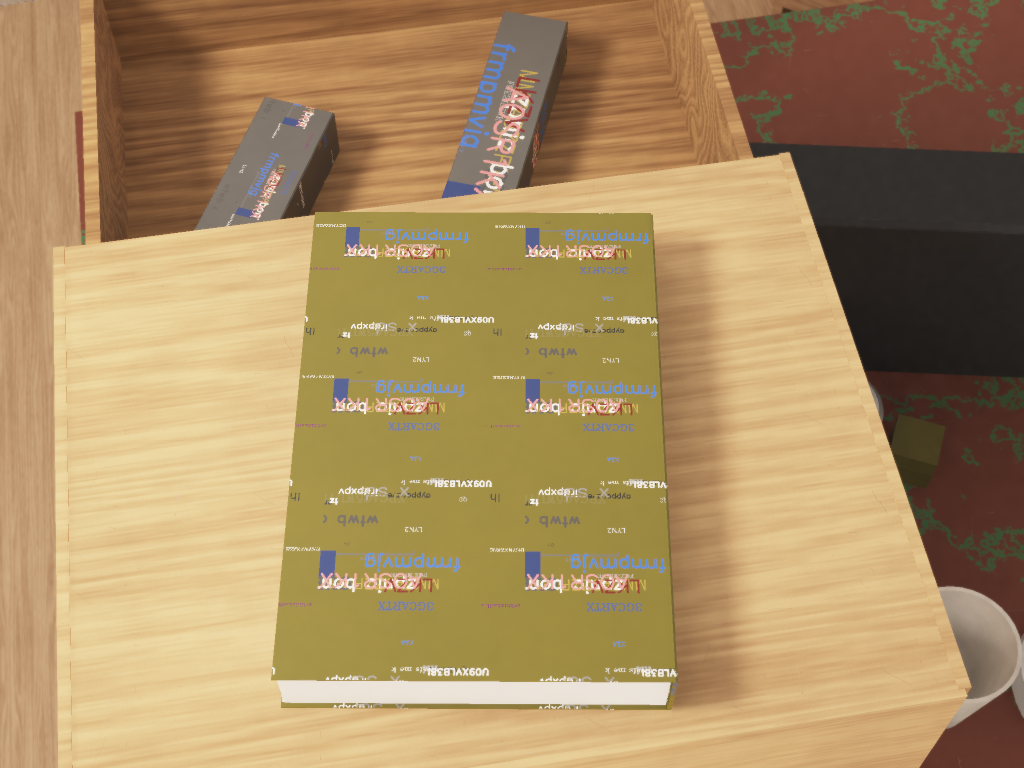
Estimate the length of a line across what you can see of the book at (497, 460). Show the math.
Real span ≈ 16.9 cm
Edge pixels: (292, 459), (665, 461)
Apparent span = √((665 − 292)² + (461 − 459)²) = 373 px
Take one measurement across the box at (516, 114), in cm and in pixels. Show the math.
Real span ≈ 4.7 cm
Edge pixels: (474, 100), (546, 124)
Apparent span = √((546 − 474)² + (124 − 100)²) = 76 px
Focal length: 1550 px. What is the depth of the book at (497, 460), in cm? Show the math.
Depth = focal length × real span / apparent span = 1550 × 16.9 / 373 = 70.2 cm
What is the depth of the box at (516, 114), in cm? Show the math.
Depth = focal length × real span / apparent span = 1550 × 4.7 / 76 = 95.9 cm
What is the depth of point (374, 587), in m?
0.669
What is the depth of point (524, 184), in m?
0.952
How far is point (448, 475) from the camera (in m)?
0.699
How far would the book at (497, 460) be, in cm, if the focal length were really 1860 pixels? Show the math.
Depth = focal length × real span / apparent span = 1860 × 16.9 / 373 = 84.3 cm
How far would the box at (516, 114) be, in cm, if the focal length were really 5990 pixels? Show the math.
Depth = focal length × real span / apparent span = 5990 × 4.7 / 76 = 370.4 cm
